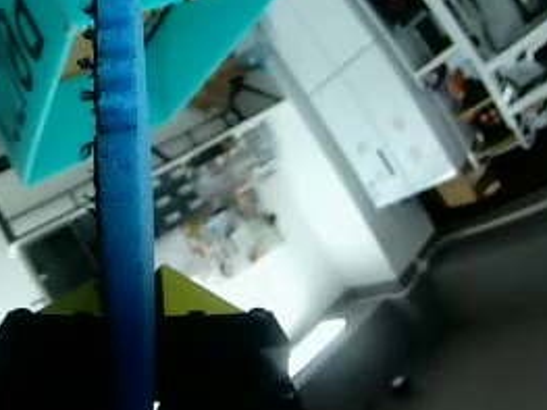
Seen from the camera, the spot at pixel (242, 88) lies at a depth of 3.65 metres.
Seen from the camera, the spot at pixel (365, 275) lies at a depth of 3.96 metres.
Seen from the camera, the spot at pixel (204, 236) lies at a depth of 3.46 metres.
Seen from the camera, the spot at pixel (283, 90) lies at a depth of 3.45 metres.
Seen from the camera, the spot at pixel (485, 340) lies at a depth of 3.15 metres.
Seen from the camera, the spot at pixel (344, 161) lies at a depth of 3.60 metres.
